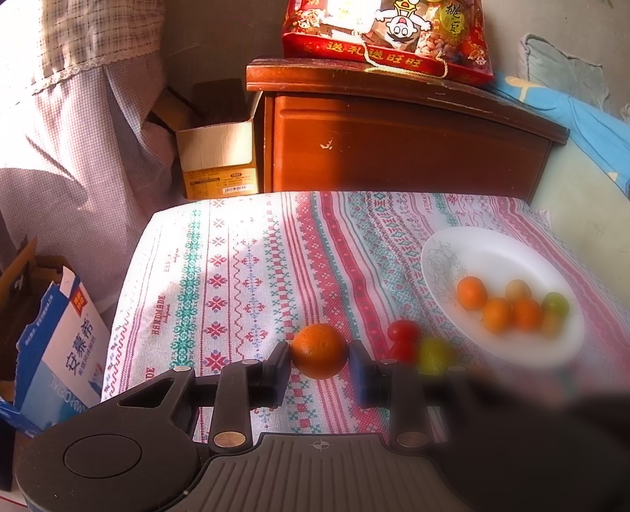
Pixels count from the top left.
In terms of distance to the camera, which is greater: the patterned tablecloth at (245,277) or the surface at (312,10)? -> surface at (312,10)
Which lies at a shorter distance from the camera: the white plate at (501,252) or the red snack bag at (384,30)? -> white plate
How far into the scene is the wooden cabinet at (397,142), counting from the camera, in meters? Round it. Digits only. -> 0.37
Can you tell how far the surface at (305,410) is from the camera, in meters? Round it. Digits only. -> 0.19
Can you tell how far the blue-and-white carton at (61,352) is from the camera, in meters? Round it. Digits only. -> 0.31
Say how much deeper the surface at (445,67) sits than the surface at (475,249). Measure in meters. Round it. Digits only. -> 0.11
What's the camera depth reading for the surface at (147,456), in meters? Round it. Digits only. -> 0.05
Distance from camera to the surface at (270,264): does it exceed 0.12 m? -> yes
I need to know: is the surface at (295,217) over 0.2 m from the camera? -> yes
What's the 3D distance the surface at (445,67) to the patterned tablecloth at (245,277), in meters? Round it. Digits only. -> 0.49
